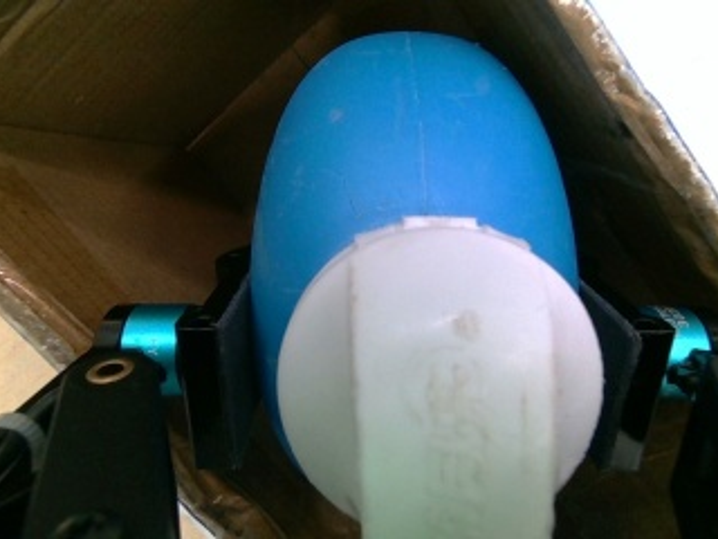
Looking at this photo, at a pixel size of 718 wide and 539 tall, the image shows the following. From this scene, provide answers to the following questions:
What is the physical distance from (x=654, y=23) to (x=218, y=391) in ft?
0.821

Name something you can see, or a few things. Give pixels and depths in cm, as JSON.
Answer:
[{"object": "open cardboard box", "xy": [52, 169], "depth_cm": 12.3}]

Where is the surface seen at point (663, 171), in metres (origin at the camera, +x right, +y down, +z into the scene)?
(0.049, -0.016, 0.077)

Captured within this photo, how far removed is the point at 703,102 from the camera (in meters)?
0.226

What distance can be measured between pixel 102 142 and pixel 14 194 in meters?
0.064

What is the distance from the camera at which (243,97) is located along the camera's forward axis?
0.761 feet

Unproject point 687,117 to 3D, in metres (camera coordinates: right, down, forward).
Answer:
(0.155, -0.071, 0.227)

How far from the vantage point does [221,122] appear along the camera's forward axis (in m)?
0.235

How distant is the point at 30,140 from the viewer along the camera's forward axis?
0.403 feet

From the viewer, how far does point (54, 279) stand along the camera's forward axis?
0.273 feet

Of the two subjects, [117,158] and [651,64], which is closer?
[117,158]

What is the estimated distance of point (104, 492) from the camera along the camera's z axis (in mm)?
52

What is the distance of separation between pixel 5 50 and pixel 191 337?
0.075m

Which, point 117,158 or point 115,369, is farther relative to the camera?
point 117,158

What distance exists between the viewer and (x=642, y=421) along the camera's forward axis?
0.253 ft

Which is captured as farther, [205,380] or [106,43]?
[106,43]

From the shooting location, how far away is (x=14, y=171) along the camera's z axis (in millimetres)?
108
